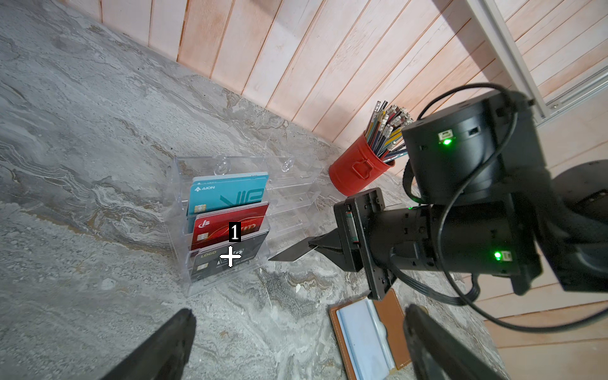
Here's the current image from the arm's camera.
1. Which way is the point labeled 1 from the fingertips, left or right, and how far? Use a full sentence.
Lining my fingers up with the point labeled 1 takes a sideways move of 77 mm to the left.
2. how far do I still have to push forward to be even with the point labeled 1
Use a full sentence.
The forward offset of the point labeled 1 from the gripper's fingertips along the gripper's pointing direction is 135 mm.
